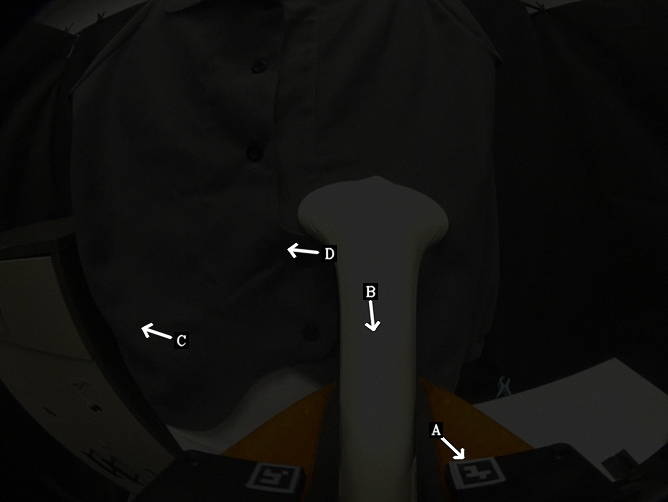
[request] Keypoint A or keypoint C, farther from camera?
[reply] The more distant is keypoint C.
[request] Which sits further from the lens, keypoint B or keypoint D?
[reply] Keypoint D is more distant.
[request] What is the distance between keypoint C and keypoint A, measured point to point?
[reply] Close to 0.284 meters.
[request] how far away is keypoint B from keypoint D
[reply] The distance is about 0.137 meters.
